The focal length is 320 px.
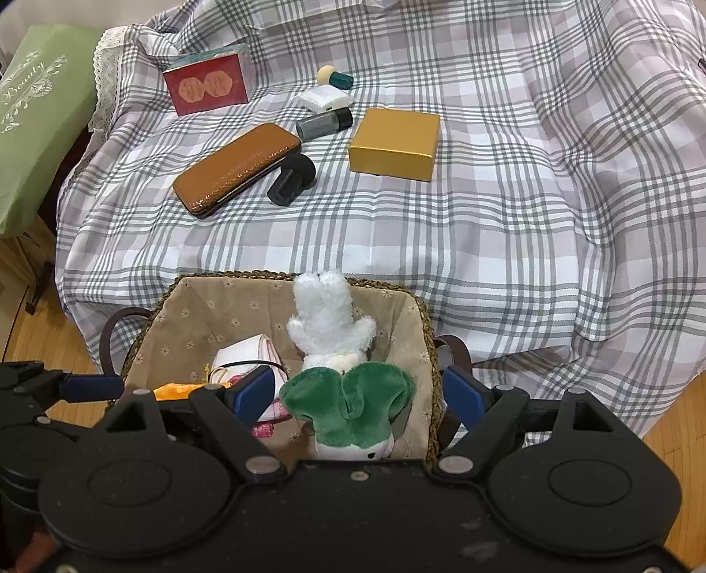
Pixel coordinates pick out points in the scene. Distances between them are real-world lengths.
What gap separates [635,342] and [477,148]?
271 millimetres

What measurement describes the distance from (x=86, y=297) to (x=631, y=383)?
584 mm

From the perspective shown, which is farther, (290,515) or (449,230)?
(449,230)

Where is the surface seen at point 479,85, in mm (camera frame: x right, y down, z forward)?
(169, -297, 390)

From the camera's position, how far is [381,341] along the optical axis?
0.30 meters

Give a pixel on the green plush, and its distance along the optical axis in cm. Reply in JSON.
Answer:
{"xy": [349, 406], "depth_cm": 20.1}

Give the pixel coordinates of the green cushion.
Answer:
(39, 115)

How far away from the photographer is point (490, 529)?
0.128 ft

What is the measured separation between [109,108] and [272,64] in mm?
303

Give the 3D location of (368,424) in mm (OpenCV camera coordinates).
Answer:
(3, 85, 199)

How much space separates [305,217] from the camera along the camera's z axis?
296mm

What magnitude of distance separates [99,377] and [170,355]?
93mm

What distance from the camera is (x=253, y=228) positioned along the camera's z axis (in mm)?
297

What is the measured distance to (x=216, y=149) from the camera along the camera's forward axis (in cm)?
37.8

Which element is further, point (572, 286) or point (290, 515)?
point (572, 286)

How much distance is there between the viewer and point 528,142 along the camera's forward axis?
1.112ft

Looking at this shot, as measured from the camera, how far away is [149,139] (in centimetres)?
39.9

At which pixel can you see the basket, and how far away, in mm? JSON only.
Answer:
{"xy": [424, 318], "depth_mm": 255}

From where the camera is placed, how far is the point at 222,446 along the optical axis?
0.06 m

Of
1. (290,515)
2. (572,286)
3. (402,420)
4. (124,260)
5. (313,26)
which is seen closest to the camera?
(290,515)
